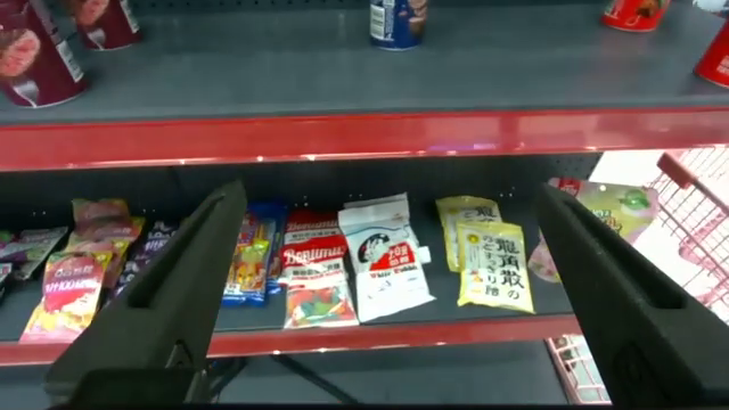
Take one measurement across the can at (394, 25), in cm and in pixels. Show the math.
True size ≈ 6.2 cm
Edges: (370, 25), (424, 25)
Size in the image = 424 - 370 = 54 px
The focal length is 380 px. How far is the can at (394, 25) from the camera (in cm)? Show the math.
Distance = focal length · true size / size in the image = 380 · 6.2 / 54 = 43.6 cm
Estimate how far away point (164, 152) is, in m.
0.344
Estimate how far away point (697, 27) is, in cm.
48.5
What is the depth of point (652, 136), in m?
0.358
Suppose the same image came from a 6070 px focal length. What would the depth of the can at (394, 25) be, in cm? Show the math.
Distance = focal length · true size / size in the image = 6070 · 6.2 / 54 = 696.9 cm
